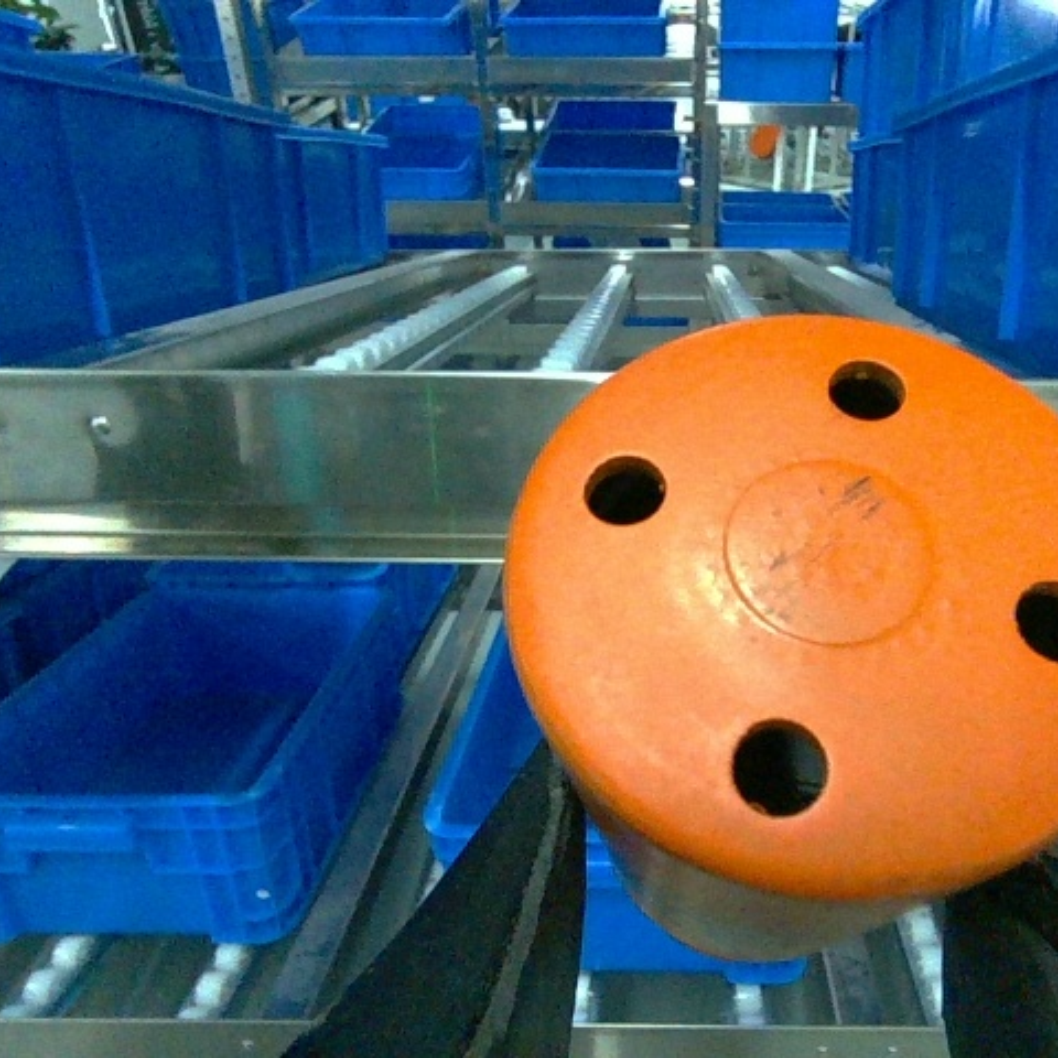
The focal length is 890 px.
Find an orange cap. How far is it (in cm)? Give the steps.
Pixel: (832, 594)
Edges: (834, 318), (834, 900)
Apparent size = 900 - 318 = 582 px
True size ~ 4.4 cm
Depth = focal length * true size / apparent size = 890 * 4.4 / 582 = 6.7 cm
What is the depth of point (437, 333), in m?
0.803
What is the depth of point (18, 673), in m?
1.085
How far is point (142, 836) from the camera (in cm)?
72.7
